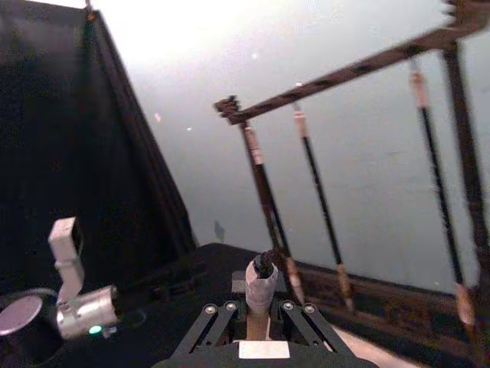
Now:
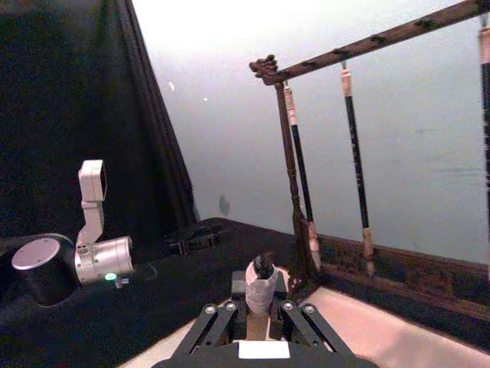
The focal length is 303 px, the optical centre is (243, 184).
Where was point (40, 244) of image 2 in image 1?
[23, 304]
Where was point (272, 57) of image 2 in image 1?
[233, 97]
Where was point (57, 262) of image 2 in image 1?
[39, 322]
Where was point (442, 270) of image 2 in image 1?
[419, 307]
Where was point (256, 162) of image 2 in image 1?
[243, 188]
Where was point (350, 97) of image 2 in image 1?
[305, 138]
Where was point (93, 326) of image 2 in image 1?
out of view
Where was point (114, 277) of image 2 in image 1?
[99, 329]
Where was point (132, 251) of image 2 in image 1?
[116, 301]
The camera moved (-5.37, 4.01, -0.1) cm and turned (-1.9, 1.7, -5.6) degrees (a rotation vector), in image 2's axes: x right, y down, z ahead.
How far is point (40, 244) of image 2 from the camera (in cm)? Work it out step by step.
In image 1: (23, 304)
Lens distortion: small
Without the rotation = (23, 304) rotated by (1.9, -1.7, 5.6) degrees = (1, 273)
Parallax in x = 1 - 40 = -39 px
Pixels from centre = 1 - 243 = -242 px
Depth = (focal length × move right - pixels from centre × move ahead) / parallax = (303 × (-5.37) - (-242) × (-0.1)) / (-39) = (-1627.11 - 24.2) / (-39) = -1651.31 / (-39) = 42.3 cm
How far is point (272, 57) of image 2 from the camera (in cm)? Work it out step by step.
In image 1: (233, 97)
Lens distortion: small
Without the rotation = (233, 97) rotated by (1.9, -1.7, 5.6) degrees = (233, 85)
Parallax in x = 233 - 272 = -39 px
Pixels from centre = 233 - 243 = -10 px
Depth = (focal length × move right - pixels from centre × move ahead) / parallax = (303 × (-5.37) - (-10) × (-0.1)) / (-39) = (-1627.11 - 1) / (-39) = -1628.11 / (-39) = 41.7 cm
